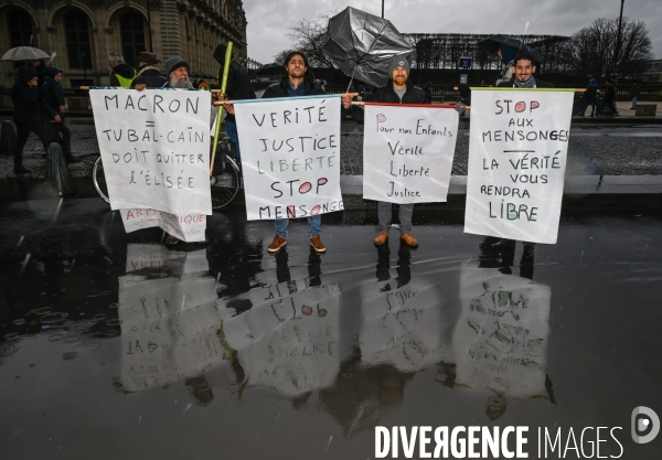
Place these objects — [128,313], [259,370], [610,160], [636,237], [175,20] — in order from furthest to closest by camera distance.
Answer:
[175,20], [610,160], [636,237], [128,313], [259,370]

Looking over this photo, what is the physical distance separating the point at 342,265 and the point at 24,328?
2.79 metres

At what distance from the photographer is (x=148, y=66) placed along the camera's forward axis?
7.48 metres

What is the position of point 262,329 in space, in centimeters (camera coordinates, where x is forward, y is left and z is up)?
(411, 50, -72)

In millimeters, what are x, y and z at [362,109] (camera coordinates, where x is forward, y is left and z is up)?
(6121, -342, 1307)

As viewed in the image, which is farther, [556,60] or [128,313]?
[556,60]

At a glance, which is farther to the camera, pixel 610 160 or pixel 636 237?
pixel 610 160

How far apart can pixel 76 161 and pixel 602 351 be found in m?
10.6

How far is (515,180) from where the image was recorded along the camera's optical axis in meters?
5.59

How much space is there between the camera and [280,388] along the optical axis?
130 inches

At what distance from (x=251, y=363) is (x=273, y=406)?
20.7 inches

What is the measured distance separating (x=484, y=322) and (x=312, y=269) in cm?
184

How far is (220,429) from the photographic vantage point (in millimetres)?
2938

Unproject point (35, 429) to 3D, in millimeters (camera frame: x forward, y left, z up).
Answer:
(2926, 1534, -1038)

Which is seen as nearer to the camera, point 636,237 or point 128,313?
point 128,313

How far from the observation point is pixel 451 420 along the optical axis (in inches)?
119

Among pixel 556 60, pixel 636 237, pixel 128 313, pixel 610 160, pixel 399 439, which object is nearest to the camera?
pixel 399 439

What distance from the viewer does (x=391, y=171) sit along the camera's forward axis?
6070mm

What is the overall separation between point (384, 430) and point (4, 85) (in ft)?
149

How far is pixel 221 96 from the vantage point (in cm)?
591

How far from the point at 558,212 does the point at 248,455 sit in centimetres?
404

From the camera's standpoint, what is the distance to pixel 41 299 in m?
4.69

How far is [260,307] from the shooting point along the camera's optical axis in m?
4.53
